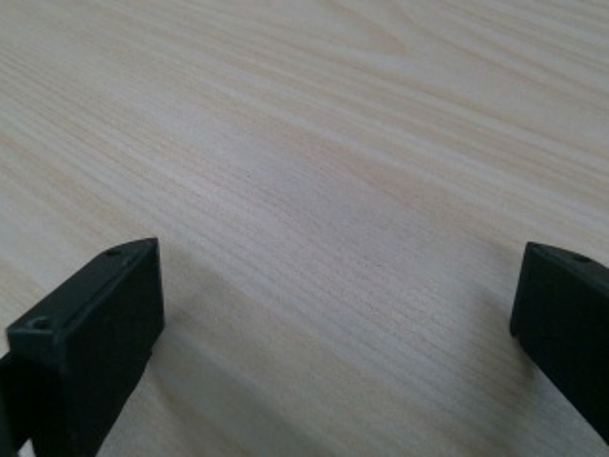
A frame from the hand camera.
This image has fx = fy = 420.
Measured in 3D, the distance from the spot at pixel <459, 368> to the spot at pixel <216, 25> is 14 centimeters.
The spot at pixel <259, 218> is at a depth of 12 centimeters.
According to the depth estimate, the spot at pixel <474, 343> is 10 centimeters from the camera.
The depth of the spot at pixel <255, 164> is 12 centimeters.
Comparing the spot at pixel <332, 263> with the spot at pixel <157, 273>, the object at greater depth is the spot at pixel <332, 263>.
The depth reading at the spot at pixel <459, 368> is 10 centimeters.
